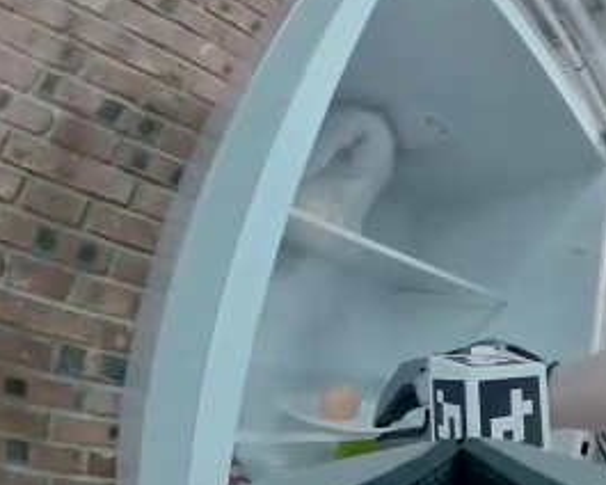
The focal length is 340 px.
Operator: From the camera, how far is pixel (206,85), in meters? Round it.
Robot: About 0.72 meters.
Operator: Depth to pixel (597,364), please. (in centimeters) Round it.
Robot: About 17 centimeters.
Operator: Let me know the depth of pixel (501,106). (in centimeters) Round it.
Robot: It's 37 centimeters away.
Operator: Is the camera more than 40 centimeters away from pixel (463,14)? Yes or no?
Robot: No
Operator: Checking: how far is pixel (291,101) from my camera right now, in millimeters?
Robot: Somewhere near 173 millimeters.
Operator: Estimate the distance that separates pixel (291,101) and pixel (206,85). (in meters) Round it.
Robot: 0.63 meters
